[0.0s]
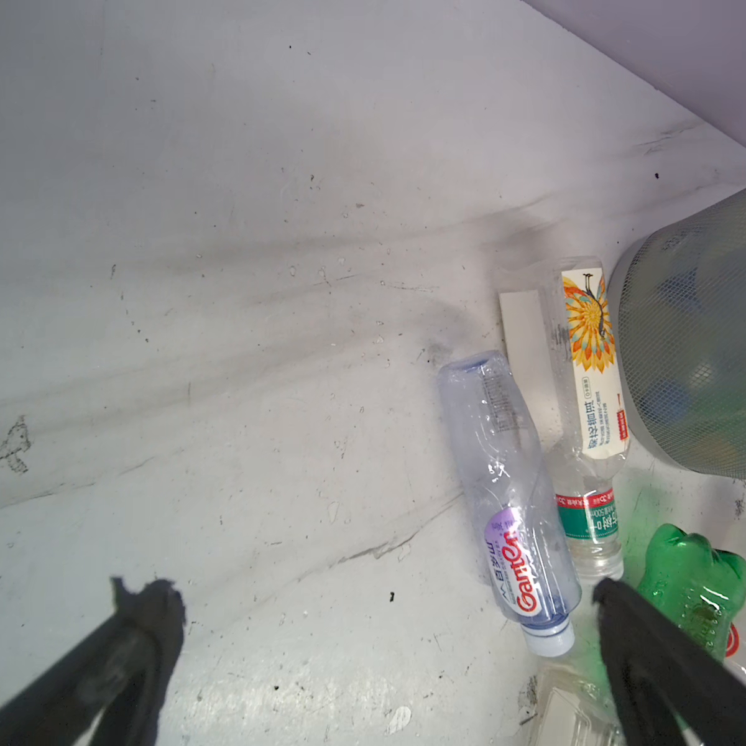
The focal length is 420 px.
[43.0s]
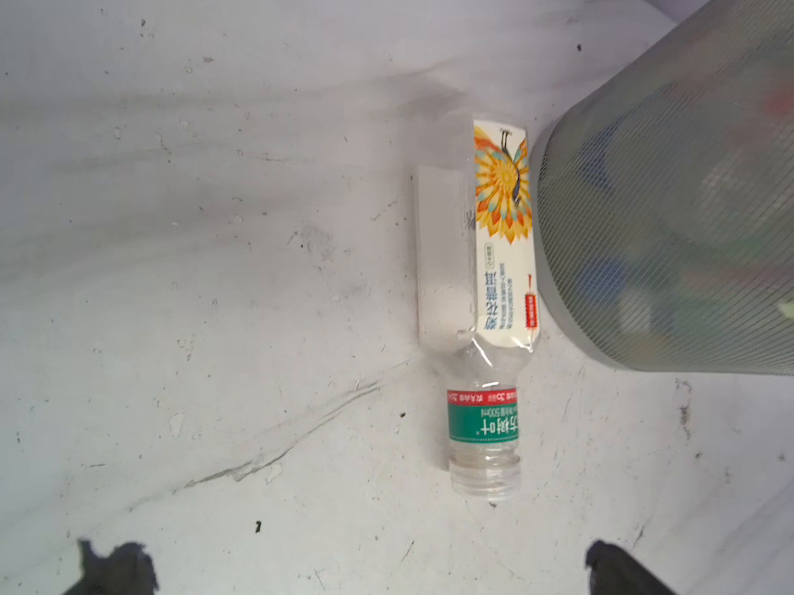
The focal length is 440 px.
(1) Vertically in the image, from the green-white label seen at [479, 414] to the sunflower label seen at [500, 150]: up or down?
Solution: Up.
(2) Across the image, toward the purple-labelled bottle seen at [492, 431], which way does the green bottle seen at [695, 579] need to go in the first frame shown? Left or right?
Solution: Left.
